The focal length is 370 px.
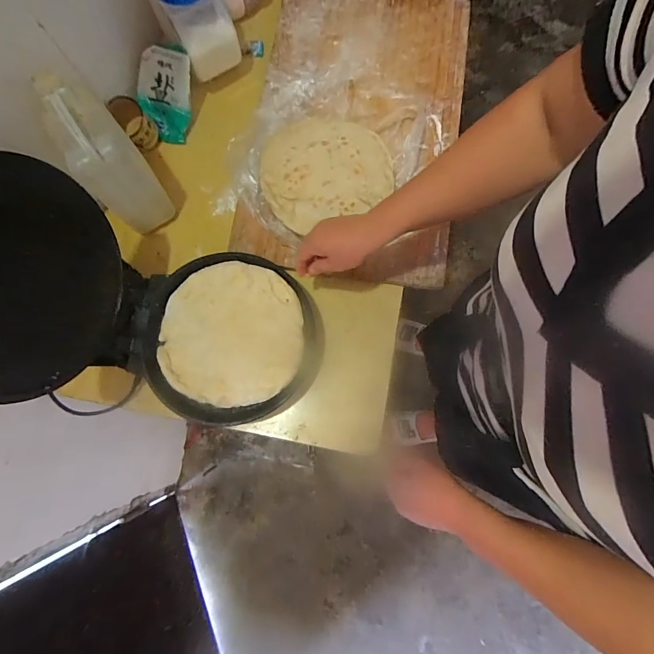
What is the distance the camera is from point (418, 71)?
0.782 m

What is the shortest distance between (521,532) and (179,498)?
50.75 inches

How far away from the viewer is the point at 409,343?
51.77 inches

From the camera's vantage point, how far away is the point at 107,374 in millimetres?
653

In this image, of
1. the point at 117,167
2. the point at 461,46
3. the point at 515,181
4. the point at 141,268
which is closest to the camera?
the point at 515,181

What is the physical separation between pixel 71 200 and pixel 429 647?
63.83 inches

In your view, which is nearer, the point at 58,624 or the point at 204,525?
the point at 58,624

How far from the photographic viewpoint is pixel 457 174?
0.426m

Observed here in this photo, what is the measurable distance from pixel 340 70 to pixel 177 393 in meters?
0.670

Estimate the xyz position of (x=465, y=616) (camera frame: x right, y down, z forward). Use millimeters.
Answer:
(474, 994, 1266)

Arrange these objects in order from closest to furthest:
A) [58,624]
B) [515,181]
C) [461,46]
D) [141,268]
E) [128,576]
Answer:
1. [515,181]
2. [141,268]
3. [461,46]
4. [58,624]
5. [128,576]

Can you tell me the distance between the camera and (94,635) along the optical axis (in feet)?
3.546

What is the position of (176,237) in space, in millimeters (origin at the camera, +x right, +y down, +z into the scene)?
(-288, -171, 706)

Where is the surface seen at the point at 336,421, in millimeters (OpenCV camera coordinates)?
(18, 167, 650)

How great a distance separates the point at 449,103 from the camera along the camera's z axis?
760mm

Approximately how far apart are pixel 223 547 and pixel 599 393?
1.463m

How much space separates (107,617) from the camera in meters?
1.120

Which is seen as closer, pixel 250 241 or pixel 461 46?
pixel 250 241

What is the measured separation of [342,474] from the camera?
1341 millimetres

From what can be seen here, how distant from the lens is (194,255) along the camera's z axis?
2.328ft

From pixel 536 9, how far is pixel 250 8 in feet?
6.483

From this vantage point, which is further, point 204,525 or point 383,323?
point 204,525

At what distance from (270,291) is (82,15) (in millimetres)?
866
